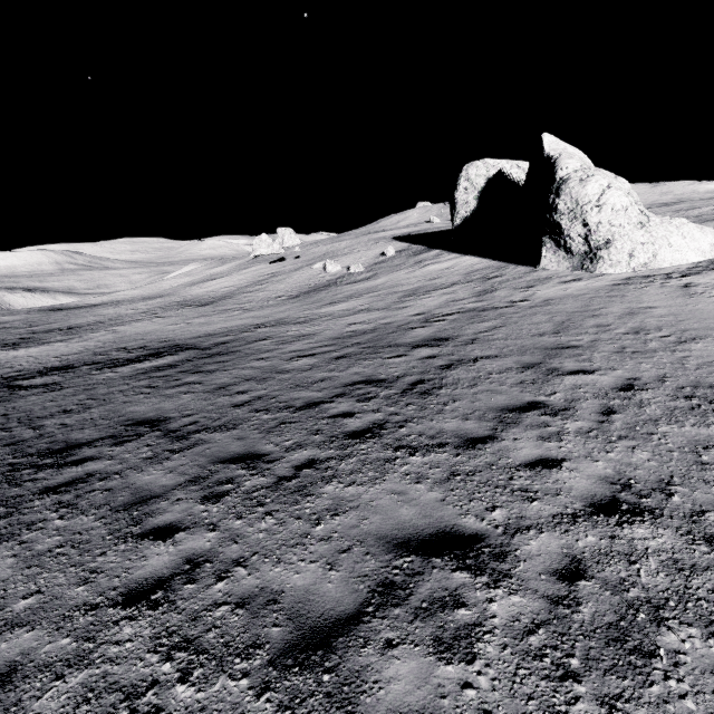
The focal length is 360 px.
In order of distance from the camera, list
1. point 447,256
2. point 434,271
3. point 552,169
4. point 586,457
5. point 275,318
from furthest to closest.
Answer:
point 447,256 → point 434,271 → point 275,318 → point 552,169 → point 586,457

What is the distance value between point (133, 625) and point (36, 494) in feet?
14.8

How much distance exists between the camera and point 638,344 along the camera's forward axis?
32.6 feet

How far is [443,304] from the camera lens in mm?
18250

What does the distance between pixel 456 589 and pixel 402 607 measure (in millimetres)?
611

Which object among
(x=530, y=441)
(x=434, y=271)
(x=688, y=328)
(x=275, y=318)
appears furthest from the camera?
(x=434, y=271)

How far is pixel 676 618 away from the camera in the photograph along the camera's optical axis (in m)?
3.28

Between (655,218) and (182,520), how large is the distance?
23.1 metres

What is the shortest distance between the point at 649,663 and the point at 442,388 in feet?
20.1

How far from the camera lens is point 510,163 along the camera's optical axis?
2842cm

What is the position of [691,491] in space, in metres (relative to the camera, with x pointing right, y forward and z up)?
(4.45, 4.75, -1.79)

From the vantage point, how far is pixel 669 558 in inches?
152

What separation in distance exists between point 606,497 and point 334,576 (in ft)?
12.3

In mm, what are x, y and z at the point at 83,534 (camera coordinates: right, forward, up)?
(-4040, 5266, -2625)

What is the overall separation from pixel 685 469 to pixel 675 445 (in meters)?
0.65

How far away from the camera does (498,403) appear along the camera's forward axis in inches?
304

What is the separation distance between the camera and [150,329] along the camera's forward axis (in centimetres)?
2958

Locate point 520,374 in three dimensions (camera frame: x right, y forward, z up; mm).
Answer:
(4120, 9000, -436)

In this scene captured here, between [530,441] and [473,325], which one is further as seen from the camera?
[473,325]

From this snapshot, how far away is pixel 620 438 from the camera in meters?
6.02

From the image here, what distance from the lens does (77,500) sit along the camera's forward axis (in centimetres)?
620

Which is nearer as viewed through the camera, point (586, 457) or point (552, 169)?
point (586, 457)

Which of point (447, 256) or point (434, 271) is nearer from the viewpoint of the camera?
point (434, 271)
